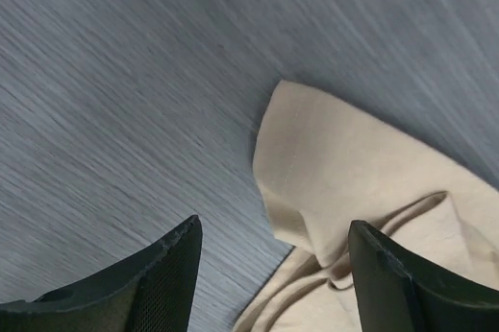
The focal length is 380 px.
| left or right the cloth near (334, 166) | right |
